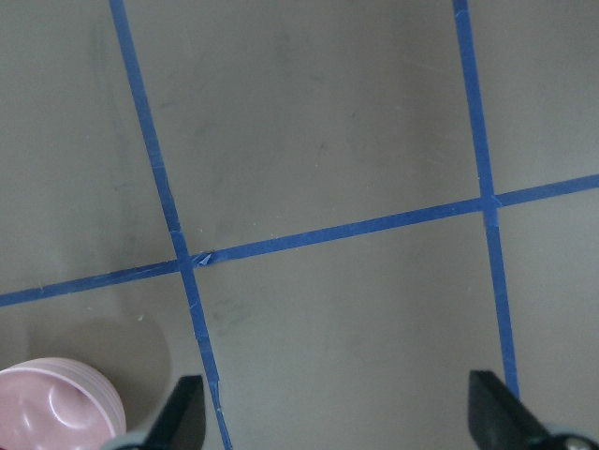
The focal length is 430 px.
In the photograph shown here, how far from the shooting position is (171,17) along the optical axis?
308 mm

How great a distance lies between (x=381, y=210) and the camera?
32.6cm

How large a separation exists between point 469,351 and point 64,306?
1.065ft

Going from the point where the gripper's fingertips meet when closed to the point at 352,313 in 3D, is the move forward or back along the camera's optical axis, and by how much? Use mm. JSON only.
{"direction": "forward", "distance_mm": 179}

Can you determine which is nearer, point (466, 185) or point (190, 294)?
point (466, 185)

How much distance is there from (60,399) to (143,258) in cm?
14.5

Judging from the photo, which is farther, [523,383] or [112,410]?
[523,383]

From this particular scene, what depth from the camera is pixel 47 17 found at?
0.311 m

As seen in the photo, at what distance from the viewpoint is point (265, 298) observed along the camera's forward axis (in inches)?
13.39

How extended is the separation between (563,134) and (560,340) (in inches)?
6.24

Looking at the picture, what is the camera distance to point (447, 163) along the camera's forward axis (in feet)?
1.047

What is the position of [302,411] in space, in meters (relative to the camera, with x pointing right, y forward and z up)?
(0.002, 0.355, -0.151)

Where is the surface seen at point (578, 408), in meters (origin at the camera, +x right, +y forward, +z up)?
(0.224, 0.348, -0.146)

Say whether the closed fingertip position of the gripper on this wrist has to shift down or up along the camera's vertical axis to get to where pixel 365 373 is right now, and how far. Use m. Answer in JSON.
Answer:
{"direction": "down", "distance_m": 0.060}

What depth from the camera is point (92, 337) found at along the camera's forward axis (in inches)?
13.84

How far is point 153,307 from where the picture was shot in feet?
1.133

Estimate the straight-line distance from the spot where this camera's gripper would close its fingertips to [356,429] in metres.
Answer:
0.227

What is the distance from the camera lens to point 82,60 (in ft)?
1.033

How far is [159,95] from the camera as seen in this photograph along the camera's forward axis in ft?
1.042

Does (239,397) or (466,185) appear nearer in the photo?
(466,185)

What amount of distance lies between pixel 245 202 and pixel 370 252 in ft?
0.334

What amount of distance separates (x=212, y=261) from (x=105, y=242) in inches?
3.35

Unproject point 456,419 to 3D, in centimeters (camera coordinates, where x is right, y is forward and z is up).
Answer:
(12.7, 35.3, -15.7)

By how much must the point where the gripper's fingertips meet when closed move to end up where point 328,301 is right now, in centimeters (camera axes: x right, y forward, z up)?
(0.9, 17.8, 0.0)

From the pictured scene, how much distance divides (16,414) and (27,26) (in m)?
0.311
